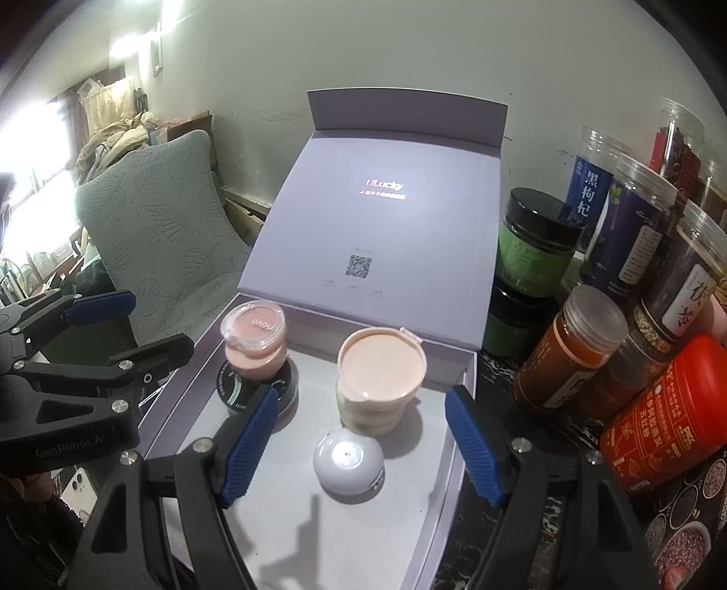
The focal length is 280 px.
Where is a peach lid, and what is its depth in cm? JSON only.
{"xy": [381, 381], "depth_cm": 17.2}
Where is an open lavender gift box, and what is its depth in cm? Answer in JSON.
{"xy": [447, 458], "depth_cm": 17.7}
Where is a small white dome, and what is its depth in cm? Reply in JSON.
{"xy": [347, 463], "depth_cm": 16.6}
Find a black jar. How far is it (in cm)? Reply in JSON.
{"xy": [236, 390], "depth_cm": 20.6}
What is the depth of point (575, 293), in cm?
16.6
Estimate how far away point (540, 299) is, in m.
0.212
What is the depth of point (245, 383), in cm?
21.0
